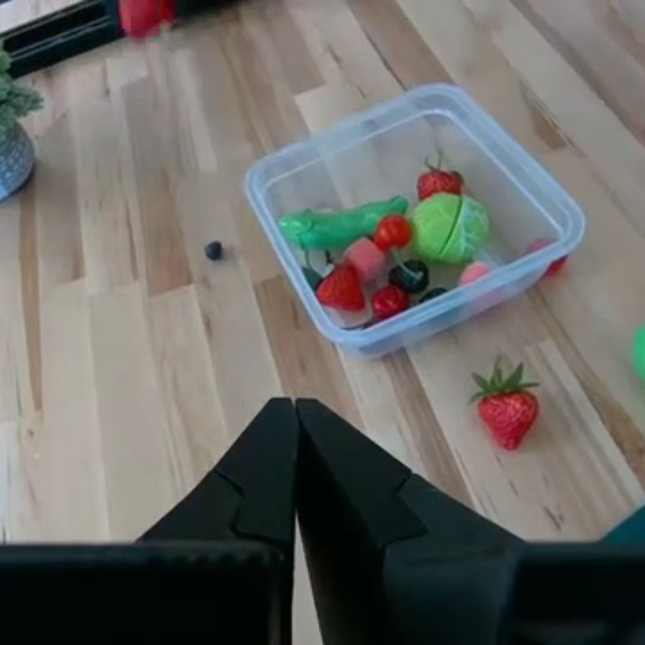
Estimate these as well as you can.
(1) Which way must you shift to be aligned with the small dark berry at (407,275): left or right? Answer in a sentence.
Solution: To line up with the small dark berry at (407,275), the gripper must shift right.
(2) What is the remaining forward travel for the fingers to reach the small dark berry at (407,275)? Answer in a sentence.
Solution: The remaining forward travel before the fingers are even with the small dark berry at (407,275) is 29 centimeters.
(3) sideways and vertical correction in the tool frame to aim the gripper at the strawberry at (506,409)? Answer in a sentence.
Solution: The sideways and vertical offset from the gripper's axis to the strawberry at (506,409) is 14 centimeters right and 10 centimeters down.
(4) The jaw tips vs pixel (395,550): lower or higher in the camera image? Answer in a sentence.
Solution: In the camera image, the jaw tips appear higher than pixel (395,550).
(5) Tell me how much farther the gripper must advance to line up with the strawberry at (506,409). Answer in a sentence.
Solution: Ignoring sideways offset, the strawberry at (506,409) is ahead of the fingertips along the tool axis by 20 centimeters.
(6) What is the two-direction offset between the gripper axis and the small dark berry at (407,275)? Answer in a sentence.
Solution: Aligning the claw with the small dark berry at (407,275) in the tool frame takes 10 centimeters right and 5 centimeters down.
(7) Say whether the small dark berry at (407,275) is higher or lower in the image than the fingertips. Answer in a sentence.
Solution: In the image, the small dark berry at (407,275) appears higher than the fingertips.
